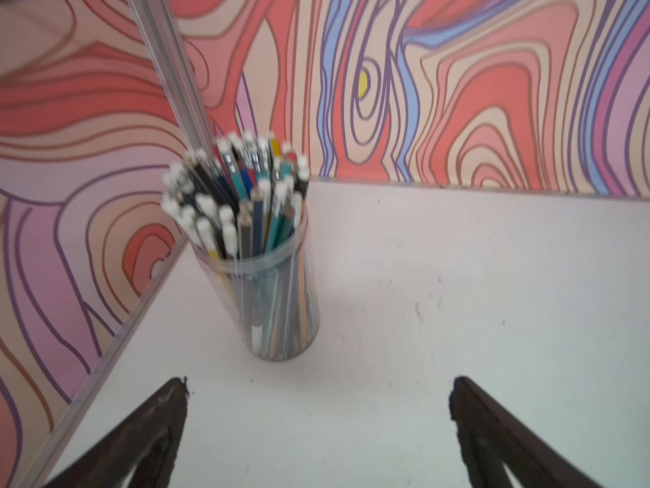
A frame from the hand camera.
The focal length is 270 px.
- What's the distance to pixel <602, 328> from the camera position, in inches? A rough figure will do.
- 11in from the camera.
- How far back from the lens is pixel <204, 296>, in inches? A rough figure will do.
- Maybe 13in.
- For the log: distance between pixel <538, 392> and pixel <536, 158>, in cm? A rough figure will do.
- ~32cm
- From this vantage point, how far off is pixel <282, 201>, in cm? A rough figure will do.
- The depth is 16cm.
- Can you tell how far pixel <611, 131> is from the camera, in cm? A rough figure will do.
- It's about 38cm away.
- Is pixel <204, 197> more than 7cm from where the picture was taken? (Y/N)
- Y
